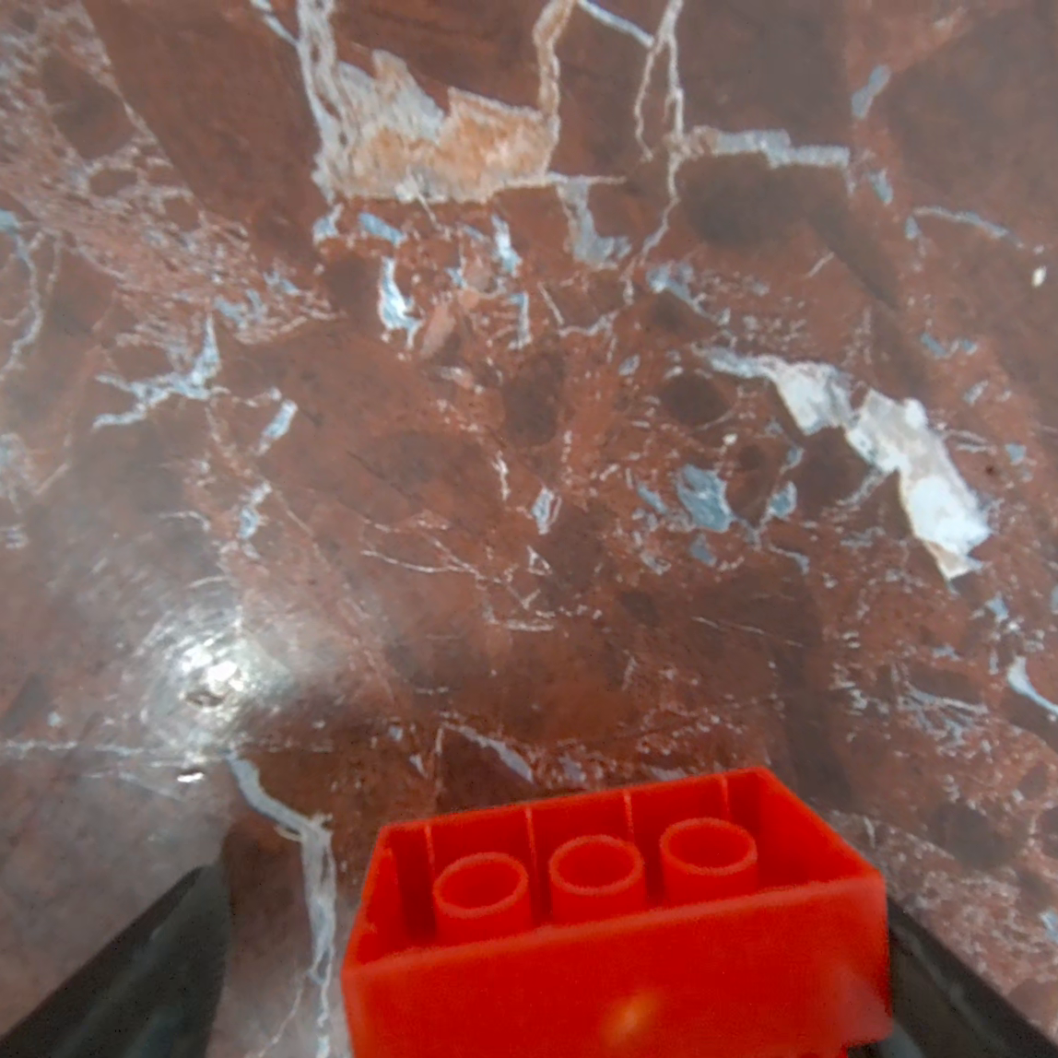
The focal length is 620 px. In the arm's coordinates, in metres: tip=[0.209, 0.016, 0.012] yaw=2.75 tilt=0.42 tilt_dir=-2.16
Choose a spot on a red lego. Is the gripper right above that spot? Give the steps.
Red lego: pixel (625, 938)
Spot straight below the gripper: (515, 909)
Offset right in the picture ≈ 0.009 m
Offset up in the picture ≈ 0.015 m, after correcting for the viewing angle (in raw pixels, the point is below the landing spot)
Picture right, in the arm's axes = (cos(yaw), sin(yaw)) = (cos(2.75), sin(2.75)) = (-0.924, 0.382)
Picture up, in the arm's axes = (-sin(yaw), cos(yaw)) = (-0.382, -0.924)
Move = offset right × picture right + offset up × picture up = 0.009 × (-0.924, 0.382) + 0.015 × (-0.382, -0.924) = (-0.014, -0.010) m
Goal = tip + move = (0.209, 0.016) + (-0.014, -0.010) = (0.195, 0.006) m
Distance to move = √((-0.014)² + (-0.010)²) = 0.017 m
Lined up (within 0.02 m)? 0.017 < 0.02, so yes
